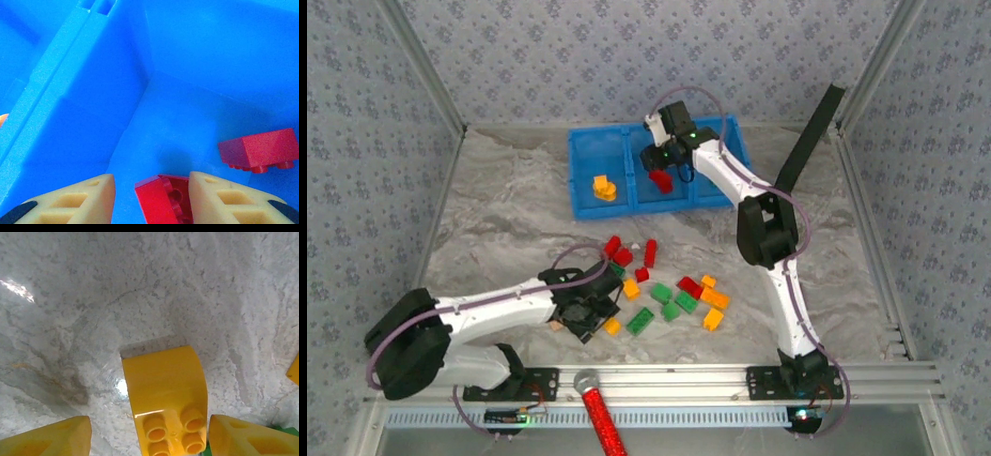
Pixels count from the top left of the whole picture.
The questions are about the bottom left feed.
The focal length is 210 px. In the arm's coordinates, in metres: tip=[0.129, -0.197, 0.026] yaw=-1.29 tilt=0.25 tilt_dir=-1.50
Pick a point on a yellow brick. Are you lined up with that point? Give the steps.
Yellow brick: at (166, 401)
Going straight down, the gripper lands at: (148, 426)
Gap right in the image ≈ 0.005 m
Gap up in the image ≈ 0.018 m
Image right, in the arm's axes = (cos(yaw), sin(yaw)) = (cos(-1.29), sin(-1.29)) = (0.277, -0.961)
Image up, in the arm's axes = (-sin(yaw), cos(yaw)) = (0.961, 0.277)
Move = gap right * image right + gap up * image up = 0.005 * (0.277, -0.961) + 0.018 * (0.961, 0.277) = (0.019, 0.000) m
New position = tip + move = (0.129, -0.197) + (0.019, 0.000) = (0.148, -0.197) m
Distance to move = sqrt(0.019^2 + 0.000^2) = 0.019 m
Lined up (within 0.02 m)? 0.019 < 0.02, so yes
